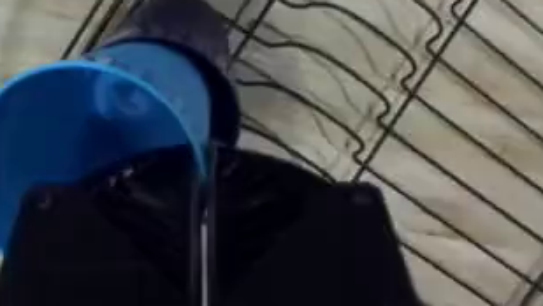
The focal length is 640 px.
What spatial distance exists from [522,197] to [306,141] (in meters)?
0.165

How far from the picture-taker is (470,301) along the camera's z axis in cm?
48.1

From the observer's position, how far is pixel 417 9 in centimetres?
42.3

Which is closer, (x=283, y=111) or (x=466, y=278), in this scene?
(x=283, y=111)

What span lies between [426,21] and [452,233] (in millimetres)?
147

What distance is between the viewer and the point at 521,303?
49.1 centimetres

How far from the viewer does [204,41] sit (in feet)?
0.941

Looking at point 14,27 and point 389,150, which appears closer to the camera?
point 14,27

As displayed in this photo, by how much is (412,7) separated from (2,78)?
26.0 centimetres

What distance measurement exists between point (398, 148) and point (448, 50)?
2.86 inches

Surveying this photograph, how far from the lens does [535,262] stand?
19.29 inches

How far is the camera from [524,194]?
0.475m

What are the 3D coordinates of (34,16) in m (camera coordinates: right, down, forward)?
(-0.139, -0.080, 0.360)

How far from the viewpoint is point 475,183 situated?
463 mm

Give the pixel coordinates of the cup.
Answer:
[85, 138]

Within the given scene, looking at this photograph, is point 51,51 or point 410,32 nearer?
point 51,51

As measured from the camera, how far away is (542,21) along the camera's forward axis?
450mm

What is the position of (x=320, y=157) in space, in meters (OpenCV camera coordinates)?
(0.031, 0.002, 0.427)
